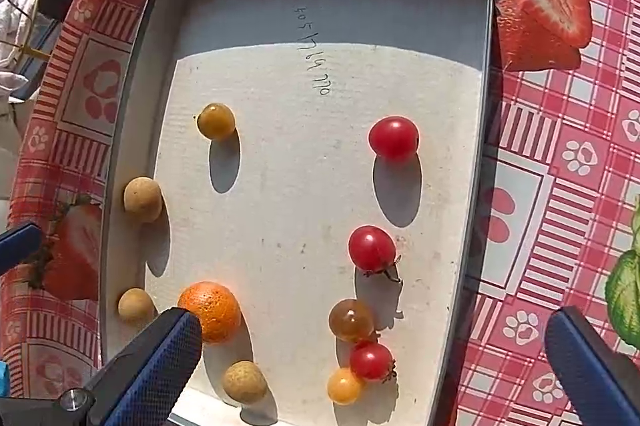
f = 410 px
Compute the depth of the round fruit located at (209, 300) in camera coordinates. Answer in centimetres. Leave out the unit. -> 20.4
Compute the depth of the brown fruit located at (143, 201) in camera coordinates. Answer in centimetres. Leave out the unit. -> 22.3
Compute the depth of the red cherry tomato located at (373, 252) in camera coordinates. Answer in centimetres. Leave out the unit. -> 19.4
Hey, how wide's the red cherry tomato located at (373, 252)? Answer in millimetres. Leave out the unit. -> 23
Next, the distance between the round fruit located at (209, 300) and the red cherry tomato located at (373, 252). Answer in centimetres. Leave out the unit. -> 9.3
